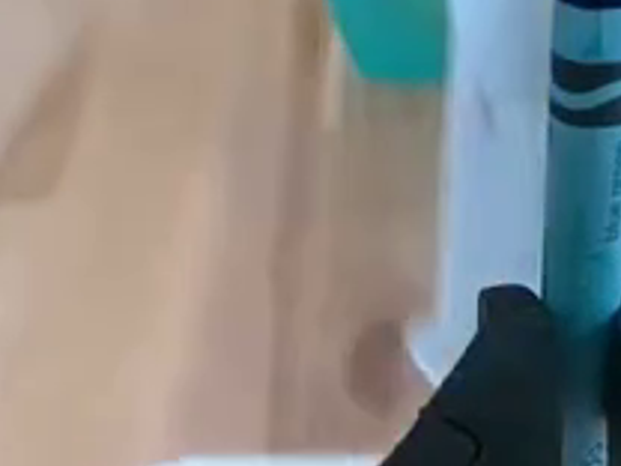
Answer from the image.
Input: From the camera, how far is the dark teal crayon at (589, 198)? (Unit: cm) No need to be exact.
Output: Around 9 centimeters
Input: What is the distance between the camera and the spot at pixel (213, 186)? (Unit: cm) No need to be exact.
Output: Around 36 centimeters
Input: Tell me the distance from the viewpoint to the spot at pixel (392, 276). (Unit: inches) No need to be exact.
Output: Around 12 inches
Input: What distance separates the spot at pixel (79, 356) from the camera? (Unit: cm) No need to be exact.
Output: Around 31 centimeters
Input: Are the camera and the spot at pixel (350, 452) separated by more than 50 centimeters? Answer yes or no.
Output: No
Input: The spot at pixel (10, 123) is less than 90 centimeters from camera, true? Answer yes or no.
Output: Yes
